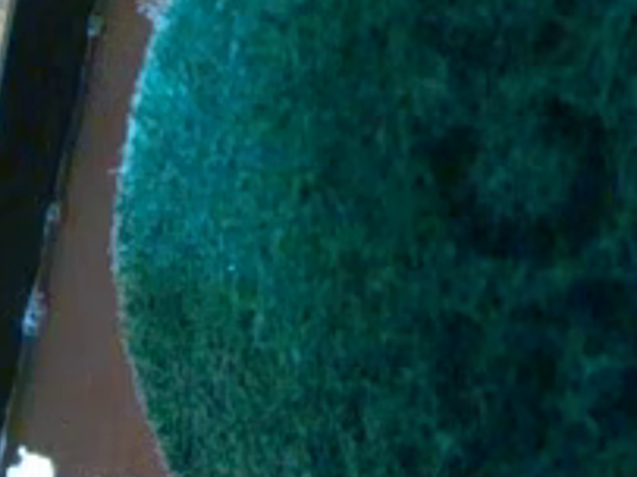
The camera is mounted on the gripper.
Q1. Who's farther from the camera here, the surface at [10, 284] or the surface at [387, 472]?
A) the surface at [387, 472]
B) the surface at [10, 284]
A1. B

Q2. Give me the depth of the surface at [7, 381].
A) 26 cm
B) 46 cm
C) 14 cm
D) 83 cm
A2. A

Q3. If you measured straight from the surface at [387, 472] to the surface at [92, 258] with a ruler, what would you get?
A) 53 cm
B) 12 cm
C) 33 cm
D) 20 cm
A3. D

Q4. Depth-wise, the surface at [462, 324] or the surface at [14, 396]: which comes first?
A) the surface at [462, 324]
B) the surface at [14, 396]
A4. A

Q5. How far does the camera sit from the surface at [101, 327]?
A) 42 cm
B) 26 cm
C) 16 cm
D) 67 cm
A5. B

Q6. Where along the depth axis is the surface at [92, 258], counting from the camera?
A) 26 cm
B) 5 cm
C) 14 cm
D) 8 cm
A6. A

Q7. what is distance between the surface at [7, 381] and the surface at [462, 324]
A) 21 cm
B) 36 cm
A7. A

